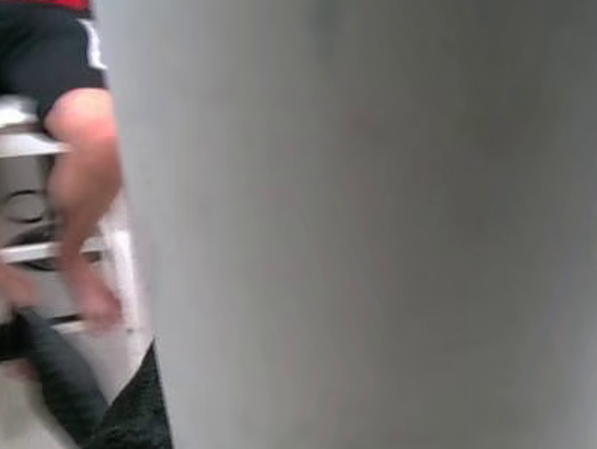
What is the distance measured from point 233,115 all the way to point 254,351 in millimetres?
21

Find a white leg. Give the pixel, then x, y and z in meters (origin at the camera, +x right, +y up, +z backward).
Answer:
[434,242], at (0.011, -0.001, -0.049)

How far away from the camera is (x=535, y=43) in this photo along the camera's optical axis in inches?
1.78

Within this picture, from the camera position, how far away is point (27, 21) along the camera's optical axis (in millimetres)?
946

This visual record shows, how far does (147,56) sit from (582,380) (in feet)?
0.15

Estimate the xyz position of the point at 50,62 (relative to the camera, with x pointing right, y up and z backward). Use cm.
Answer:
(-38.1, 24.9, -94.3)

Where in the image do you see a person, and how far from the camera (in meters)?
[40,59], 0.944 meters

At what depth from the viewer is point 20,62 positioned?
3.097ft

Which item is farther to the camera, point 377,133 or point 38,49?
point 38,49

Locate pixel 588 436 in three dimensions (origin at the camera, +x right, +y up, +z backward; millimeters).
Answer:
(27, -20, -56)

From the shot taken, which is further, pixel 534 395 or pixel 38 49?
pixel 38 49

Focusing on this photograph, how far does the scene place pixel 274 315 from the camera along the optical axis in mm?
53

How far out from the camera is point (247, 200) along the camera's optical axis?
0.05 meters

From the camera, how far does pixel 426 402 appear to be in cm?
5.3

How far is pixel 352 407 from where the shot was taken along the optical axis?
54 mm

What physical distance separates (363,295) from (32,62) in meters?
1.02

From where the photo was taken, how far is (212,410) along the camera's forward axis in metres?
0.06
